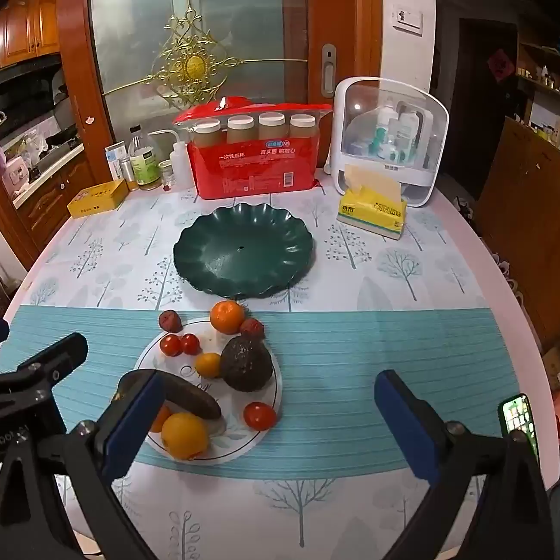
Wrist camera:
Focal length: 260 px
To reach where the green dish at (x=238, y=251) sits, must the avocado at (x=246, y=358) move closer to the camera or farther from the camera? Farther
Is the avocado thinner than 10 centimeters across? True or false? True
Answer down or up: on screen, which way is the green dish at (x=238, y=251) from the avocado? Up
